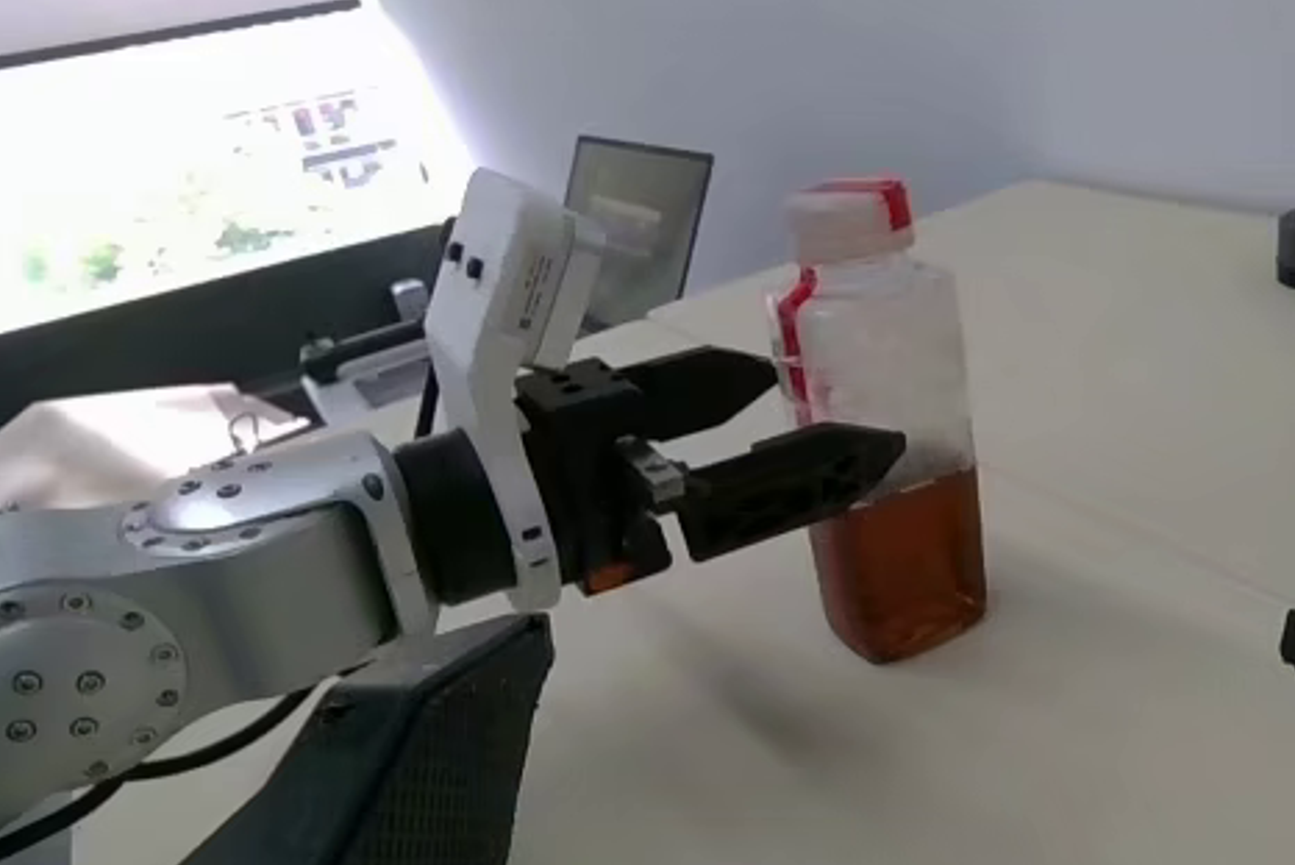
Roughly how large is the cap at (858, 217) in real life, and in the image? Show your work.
Physical size ≈ 3.5 cm
Edge pixels: (791, 228), (909, 209)
Size in the image = √((909 - 791)² + (228 - 209)²) = 120 px
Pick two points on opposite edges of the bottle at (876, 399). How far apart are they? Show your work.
Physical size ≈ 16.0 cm
Edge pixels: (842, 183), (916, 653)
Size in the image = √((916 - 842)² + (653 - 183)²) = 476 px
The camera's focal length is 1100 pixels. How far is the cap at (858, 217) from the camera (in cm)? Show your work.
Distance = focal length · physical size / size in the image = 1100 · 3.5 / 120 = 32.1 cm
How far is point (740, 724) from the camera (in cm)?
36.4
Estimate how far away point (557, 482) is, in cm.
30.0
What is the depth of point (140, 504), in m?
0.282
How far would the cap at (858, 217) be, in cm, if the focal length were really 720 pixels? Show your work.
Distance = focal length · physical size / size in the image = 720 · 3.5 / 120 = 21.0 cm
